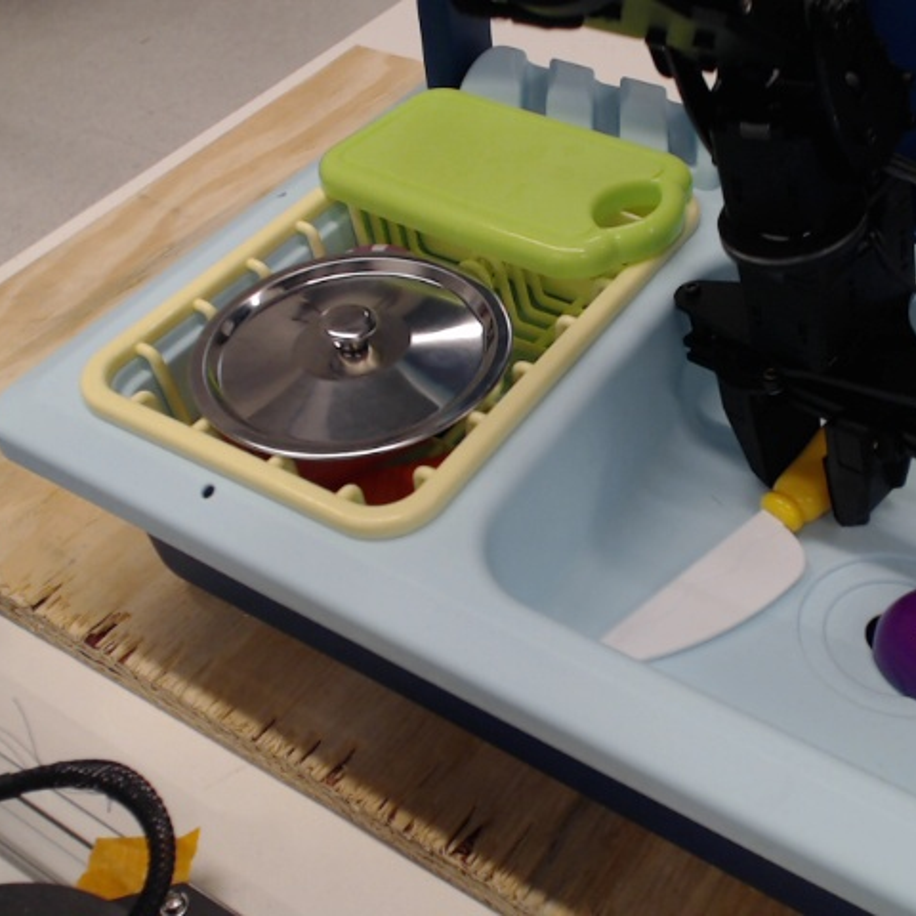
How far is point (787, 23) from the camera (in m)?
0.25
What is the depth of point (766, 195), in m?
0.30
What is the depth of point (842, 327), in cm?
32.9
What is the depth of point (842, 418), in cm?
34.4
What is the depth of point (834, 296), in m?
0.32
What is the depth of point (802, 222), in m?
0.30
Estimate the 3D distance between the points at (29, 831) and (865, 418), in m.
0.24
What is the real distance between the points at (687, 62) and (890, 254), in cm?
8.5
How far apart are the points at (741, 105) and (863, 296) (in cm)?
7.0
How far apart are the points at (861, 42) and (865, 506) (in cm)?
14.5
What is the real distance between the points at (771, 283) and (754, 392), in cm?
5.2
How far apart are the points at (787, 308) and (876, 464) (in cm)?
5.7
